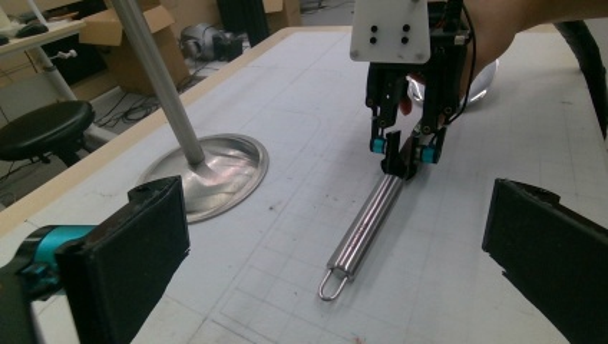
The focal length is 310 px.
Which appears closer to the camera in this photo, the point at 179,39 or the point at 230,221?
the point at 230,221

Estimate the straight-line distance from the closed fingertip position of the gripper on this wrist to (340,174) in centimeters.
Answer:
20.1

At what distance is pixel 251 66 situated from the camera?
577mm

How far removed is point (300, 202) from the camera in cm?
28.9

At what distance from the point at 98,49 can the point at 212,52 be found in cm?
78.0

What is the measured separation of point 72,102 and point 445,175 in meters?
1.321

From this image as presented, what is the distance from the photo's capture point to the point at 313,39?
649 millimetres

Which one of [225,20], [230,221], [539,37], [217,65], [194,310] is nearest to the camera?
[194,310]

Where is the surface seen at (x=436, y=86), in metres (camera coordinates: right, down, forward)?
(0.104, -0.067, 0.243)

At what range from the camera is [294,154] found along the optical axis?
1.145ft

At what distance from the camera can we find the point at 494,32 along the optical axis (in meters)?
0.233

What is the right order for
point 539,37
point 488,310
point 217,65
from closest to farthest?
point 488,310 → point 539,37 → point 217,65

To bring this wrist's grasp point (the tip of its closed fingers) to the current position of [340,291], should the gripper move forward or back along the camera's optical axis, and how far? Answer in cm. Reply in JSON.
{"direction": "forward", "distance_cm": 10.3}

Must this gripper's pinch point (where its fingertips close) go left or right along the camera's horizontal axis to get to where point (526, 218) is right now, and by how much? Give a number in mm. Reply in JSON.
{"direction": "right", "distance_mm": 42}

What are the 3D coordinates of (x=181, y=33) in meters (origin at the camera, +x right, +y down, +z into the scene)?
(-0.978, -1.103, 2.464)

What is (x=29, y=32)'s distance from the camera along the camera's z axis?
126.1 centimetres

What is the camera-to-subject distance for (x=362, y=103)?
1.354 ft

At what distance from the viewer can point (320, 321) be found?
8.02 inches

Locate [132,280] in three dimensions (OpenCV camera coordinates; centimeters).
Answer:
(-3.5, 2.2, 6.3)

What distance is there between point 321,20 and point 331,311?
3110 millimetres

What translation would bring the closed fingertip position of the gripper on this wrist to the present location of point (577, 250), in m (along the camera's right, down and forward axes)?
(0.044, 0.008, -0.053)

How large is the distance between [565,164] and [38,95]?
7.485 ft

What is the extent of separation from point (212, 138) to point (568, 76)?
0.457m

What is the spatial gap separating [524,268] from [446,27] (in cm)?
19.4

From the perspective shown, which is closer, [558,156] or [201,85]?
[558,156]

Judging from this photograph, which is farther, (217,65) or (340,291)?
(217,65)

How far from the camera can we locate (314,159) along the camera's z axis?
33.6 centimetres
